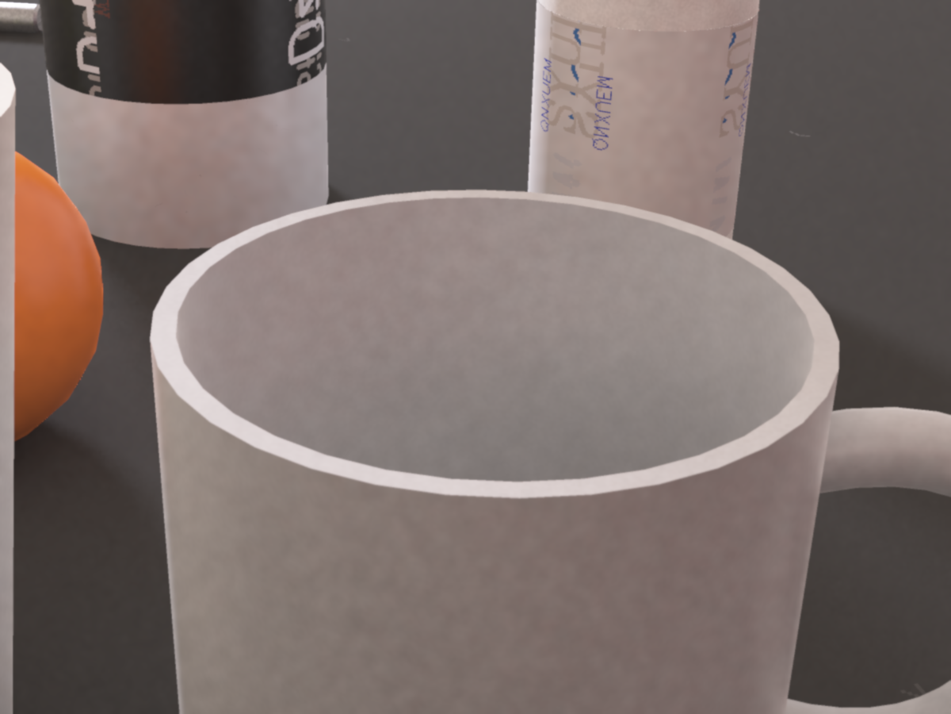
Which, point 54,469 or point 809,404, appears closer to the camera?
point 809,404

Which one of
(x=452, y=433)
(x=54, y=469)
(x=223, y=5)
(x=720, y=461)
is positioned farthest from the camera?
(x=223, y=5)

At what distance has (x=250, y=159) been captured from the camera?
0.402 metres

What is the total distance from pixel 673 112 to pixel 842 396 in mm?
77

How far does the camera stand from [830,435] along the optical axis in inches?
7.42

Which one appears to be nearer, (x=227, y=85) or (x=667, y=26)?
(x=667, y=26)

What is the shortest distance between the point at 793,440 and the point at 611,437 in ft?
0.234

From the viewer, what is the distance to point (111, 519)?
293 mm

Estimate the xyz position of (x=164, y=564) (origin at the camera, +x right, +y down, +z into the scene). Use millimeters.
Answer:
(-57, 38, 280)

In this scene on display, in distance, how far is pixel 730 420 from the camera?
218mm

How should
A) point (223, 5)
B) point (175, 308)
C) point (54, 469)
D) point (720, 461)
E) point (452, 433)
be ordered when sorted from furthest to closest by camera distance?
point (223, 5)
point (54, 469)
point (452, 433)
point (175, 308)
point (720, 461)

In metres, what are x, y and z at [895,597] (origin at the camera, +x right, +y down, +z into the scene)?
(0.076, 0.044, 0.277)

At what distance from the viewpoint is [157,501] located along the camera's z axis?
29.8 cm

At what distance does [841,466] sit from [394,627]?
0.062 m

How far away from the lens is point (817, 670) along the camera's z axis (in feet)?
0.847

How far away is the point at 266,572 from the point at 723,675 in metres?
0.054

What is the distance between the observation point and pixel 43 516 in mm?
293

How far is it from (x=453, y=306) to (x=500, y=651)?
81 millimetres

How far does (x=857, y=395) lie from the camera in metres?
0.345

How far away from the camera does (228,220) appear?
16.02 inches

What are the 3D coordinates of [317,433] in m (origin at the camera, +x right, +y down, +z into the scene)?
(-0.024, 0.012, 0.232)

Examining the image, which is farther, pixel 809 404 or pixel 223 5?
pixel 223 5

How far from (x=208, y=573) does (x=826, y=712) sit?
9.1 cm
